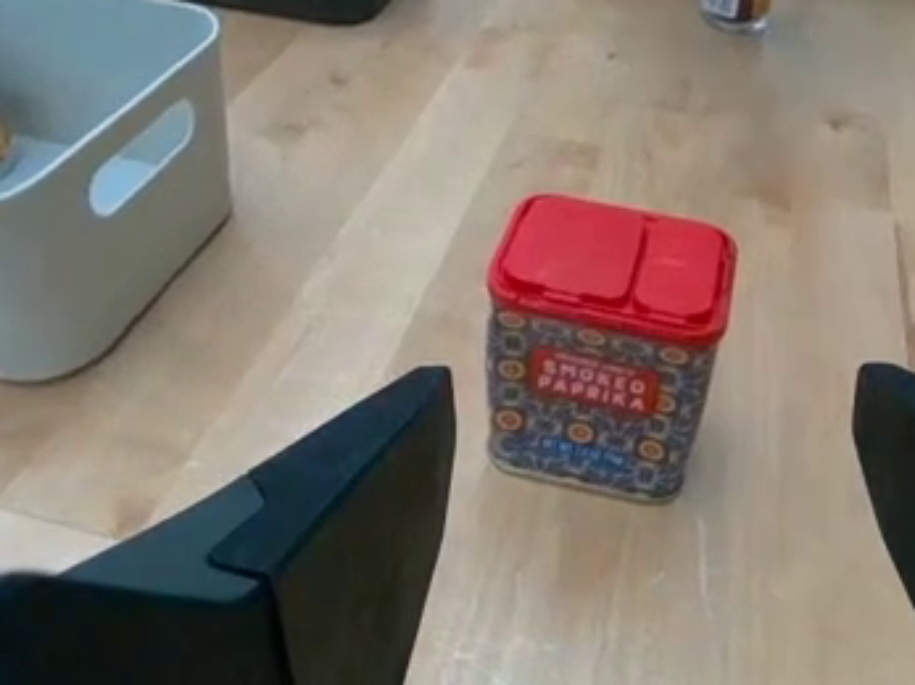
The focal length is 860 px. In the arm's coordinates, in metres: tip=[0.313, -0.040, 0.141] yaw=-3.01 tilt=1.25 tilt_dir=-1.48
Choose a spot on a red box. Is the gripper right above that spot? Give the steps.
Red box: pixel (613, 341)
Spot straight below the gripper: below the image
Error right in the image ≈ 0.010 m
Error up in the image ≈ 0.092 m
Image right, in the arm's axes = (cos(yaw), sin(yaw)) = (cos(-3.01), sin(-3.01)) = (-0.991, -0.131)
Image up, in the arm's axes = (-sin(yaw), cos(yaw)) = (0.131, -0.991)
Move = error right · image right + error up · image up = 0.010 · (-0.991, -0.131) + 0.092 · (0.131, -0.991) = (0.002, -0.092) m
Target = tip + move = (0.313, -0.040) + (0.002, -0.092) = (0.315, -0.132) m
Distance to move = √(0.002² + (-0.092)²) = 0.092 m
Lined up (within 0.02 m)? 0.092 ≥ 0.02, so no
